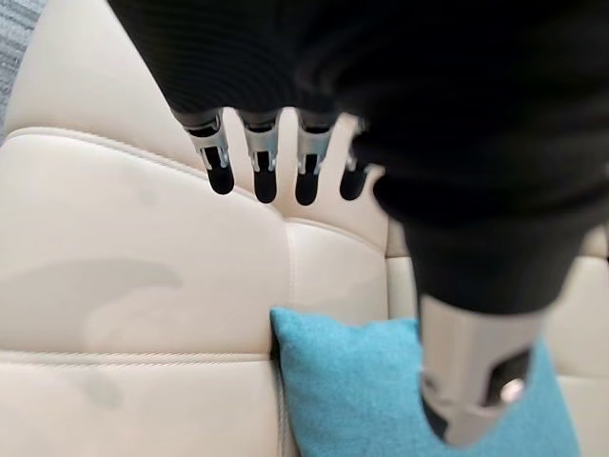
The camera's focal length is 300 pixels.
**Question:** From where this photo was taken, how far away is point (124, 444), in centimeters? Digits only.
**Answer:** 22.6

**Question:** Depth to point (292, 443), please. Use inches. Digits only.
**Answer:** 13.0

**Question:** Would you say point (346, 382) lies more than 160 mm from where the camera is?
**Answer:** Yes

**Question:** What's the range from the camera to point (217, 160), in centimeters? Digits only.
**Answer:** 15.4

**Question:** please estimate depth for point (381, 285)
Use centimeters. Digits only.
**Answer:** 54.9

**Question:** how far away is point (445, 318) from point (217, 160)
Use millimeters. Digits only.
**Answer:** 134

